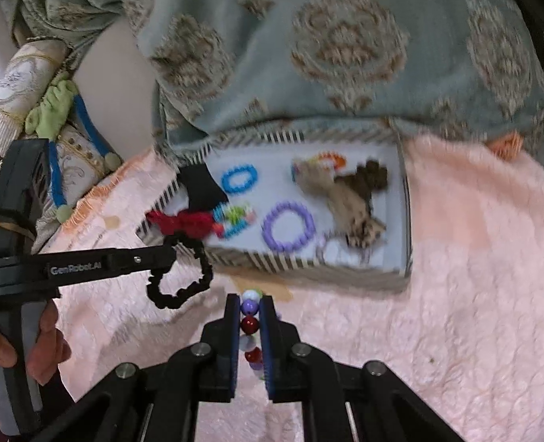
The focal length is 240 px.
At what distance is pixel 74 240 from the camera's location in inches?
16.26

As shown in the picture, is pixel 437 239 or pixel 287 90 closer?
pixel 437 239

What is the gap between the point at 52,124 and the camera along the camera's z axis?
0.565 meters

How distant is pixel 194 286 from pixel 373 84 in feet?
1.255

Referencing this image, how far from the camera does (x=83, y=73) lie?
0.560 meters

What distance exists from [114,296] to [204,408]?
0.201 m

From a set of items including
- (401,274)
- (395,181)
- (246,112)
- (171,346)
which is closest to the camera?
(401,274)

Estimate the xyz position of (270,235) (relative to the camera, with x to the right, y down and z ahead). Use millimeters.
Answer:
(-1, 16, 266)

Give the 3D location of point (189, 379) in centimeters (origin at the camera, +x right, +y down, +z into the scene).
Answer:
(-2.3, 4.5, 5.5)

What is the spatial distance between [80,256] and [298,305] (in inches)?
6.89

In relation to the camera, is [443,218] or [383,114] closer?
[443,218]

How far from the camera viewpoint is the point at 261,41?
36.4 centimetres

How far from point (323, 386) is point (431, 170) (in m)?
0.325

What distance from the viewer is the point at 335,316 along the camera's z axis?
18.7 cm

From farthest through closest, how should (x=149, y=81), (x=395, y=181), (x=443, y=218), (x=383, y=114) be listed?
(x=149, y=81) > (x=383, y=114) > (x=395, y=181) > (x=443, y=218)

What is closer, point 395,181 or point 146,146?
point 395,181

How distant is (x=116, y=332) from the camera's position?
0.712 feet

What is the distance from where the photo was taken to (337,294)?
0.662 ft

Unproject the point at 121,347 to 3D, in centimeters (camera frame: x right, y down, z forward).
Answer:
(-16.3, 13.8, 20.1)

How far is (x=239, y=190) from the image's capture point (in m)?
0.343

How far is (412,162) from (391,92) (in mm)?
121

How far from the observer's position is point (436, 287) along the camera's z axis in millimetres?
174

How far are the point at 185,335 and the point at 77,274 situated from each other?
0.433 feet
